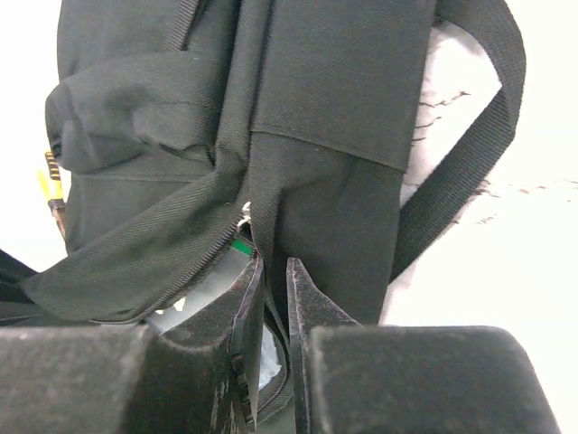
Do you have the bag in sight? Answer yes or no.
yes
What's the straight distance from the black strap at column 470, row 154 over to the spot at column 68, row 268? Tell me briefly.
Close to 0.222 m.
